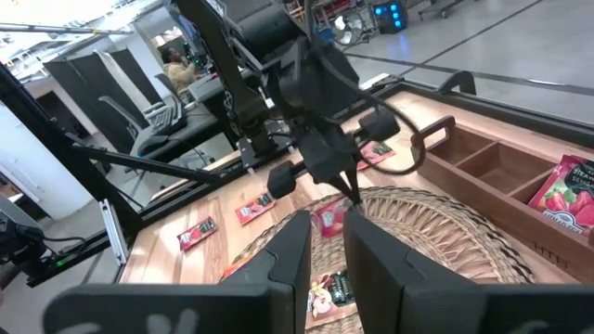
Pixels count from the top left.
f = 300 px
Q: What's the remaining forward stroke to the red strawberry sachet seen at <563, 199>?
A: 0.15 m.
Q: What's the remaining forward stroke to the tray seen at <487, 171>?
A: 0.26 m.
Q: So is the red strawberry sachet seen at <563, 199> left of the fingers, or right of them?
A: Right.
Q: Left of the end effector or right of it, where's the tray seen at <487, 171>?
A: Right.
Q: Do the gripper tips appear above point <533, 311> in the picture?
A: Yes.
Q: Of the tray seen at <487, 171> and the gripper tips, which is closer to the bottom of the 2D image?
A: The gripper tips.
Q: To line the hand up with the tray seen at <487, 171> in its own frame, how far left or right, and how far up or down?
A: 0.23 m right; 0.08 m down.
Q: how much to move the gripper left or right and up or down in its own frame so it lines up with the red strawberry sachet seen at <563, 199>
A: 0.23 m right; 0.06 m down.
